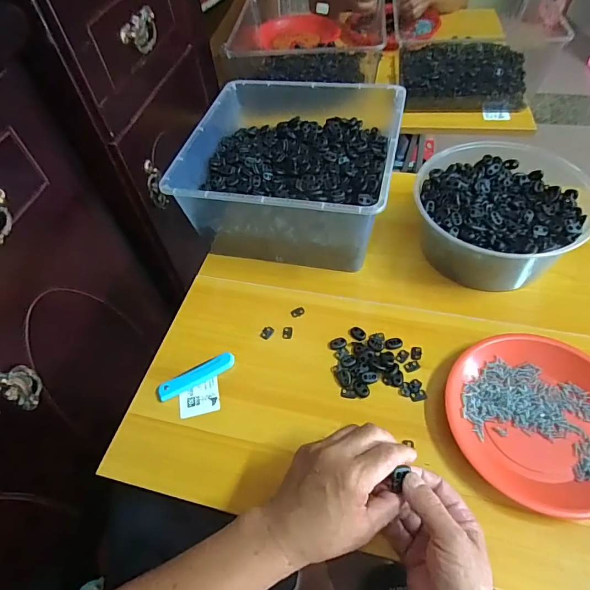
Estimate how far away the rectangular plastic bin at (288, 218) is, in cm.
65.0
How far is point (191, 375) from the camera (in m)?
0.520
